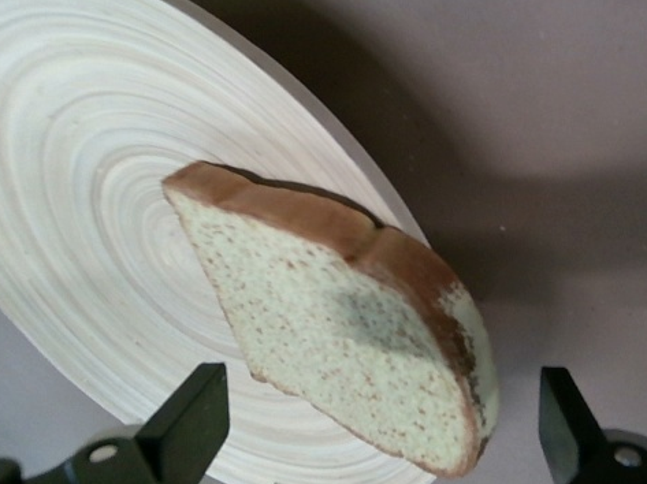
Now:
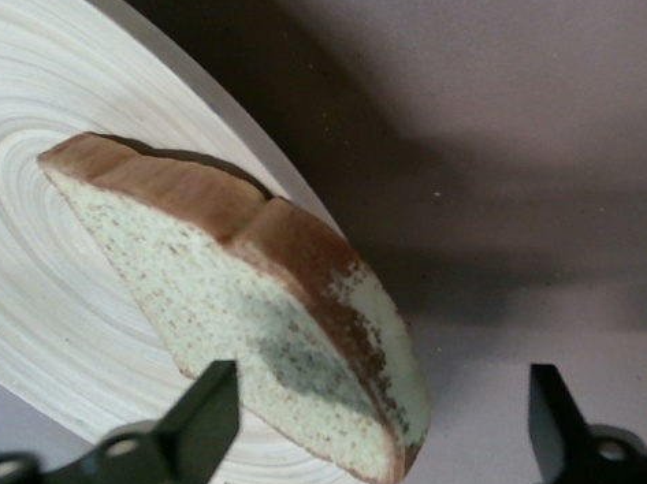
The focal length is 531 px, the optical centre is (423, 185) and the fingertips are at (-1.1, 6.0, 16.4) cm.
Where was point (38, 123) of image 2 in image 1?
[155, 151]
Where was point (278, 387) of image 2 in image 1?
[364, 387]
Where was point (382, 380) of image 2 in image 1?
[472, 379]
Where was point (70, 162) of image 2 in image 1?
[195, 186]
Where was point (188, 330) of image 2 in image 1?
[276, 336]
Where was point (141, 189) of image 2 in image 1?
[270, 214]
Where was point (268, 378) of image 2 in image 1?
[356, 378]
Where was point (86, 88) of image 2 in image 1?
[213, 125]
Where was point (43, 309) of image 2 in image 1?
[119, 314]
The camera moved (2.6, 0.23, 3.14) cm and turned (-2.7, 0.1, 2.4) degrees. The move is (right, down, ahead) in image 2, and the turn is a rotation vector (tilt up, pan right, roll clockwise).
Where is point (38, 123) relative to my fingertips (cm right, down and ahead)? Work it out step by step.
In image 1: (155, 151)
Lens distortion: small
Corrected for the turn = (155, 151) rotated by (2.7, -0.1, -2.4) degrees = (151, 137)
Disparity in x = 151 - 38 = 113 px
Pixels from centre = 151 - 423 = -272 px
Depth = (focal length · move right - pixels from centre · move ahead) / disparity = (531 · 2.6 - (-272) · 3.14) / 113 = (1380.6 - (-854.08)) / 113 = 2234.68 / 113 = 19.8 cm
Right of the camera = (x - centre x) · depth / focal length = (38 - 423) · 19.8 / 531 = -14.4 cm
Down from the camera = (y - centre y) · depth / focal length = (123 - 185) · 19.8 / 531 = -2.3 cm
From the fingertips = (right, down, depth) - fingertips = (-14.4, -2.3, 19.8) - (-1.1, 6.0, 16.4) = (-13.3, -8.3, 3.4) cm
Would the fingertips close on that exact spot? no
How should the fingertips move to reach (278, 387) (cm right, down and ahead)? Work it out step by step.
In image 1: (364, 387)
Lens distortion: small
Corrected for the turn = (364, 387) rotated by (2.7, -0.1, -2.4) degrees = (372, 361)
Disparity in x = 372 - 278 = 94 px
Pixels from centre = 372 - 423 = -51 px
Depth = (focal length · move right - pixels from centre · move ahead) / disparity = (531 · 2.6 - (-51) · 3.14) / 94 = (1380.6 - (-160.14)) / 94 = 1540.74 / 94 = 16.4 cm
Right of the camera = (x - centre x) · depth / focal length = (278 - 423) · 16.4 / 531 = -4.5 cm
Down from the camera = (y - centre y) · depth / focal length = (387 - 185) · 16.4 / 531 = 6.2 cm
From the fingertips = (right, down, depth) - fingertips = (-4.5, 6.2, 16.4) - (-1.1, 6.0, 16.4) = (-3.4, 0.2, 0.0) cm
Would the fingertips close on that exact spot? maybe
